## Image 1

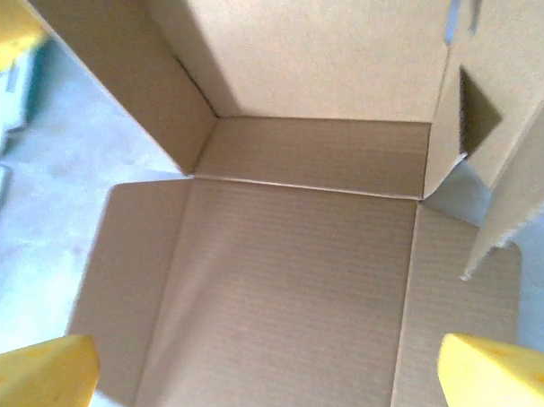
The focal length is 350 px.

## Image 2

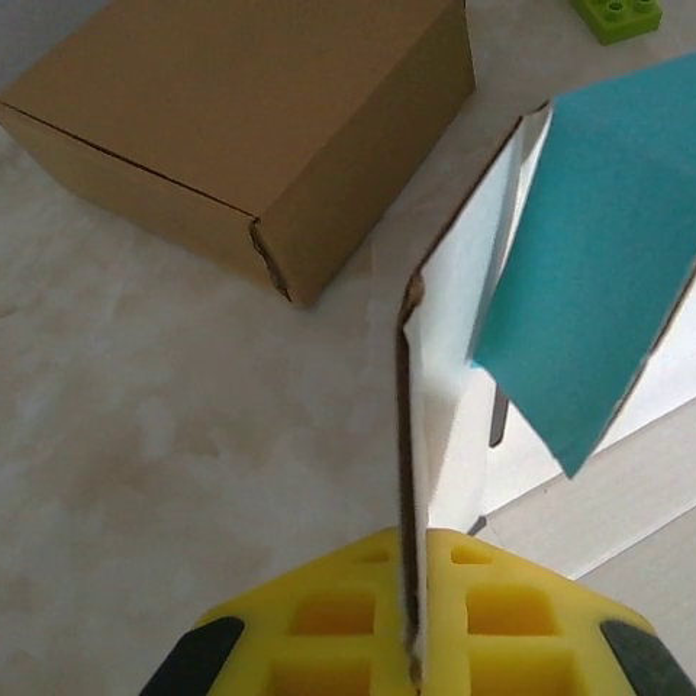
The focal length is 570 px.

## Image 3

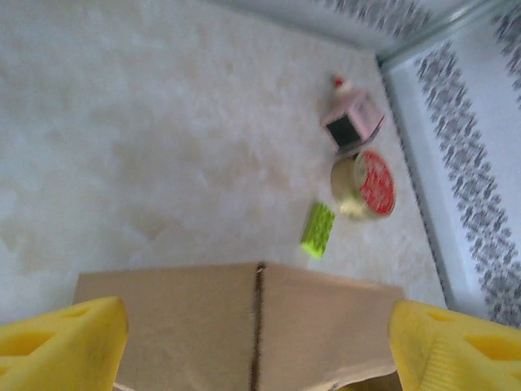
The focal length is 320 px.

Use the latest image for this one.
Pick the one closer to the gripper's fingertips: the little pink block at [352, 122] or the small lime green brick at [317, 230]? small lime green brick
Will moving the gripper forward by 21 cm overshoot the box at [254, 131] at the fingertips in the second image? yes
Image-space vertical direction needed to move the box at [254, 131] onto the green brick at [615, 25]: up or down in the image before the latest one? up
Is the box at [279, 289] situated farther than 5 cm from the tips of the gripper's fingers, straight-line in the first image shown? yes
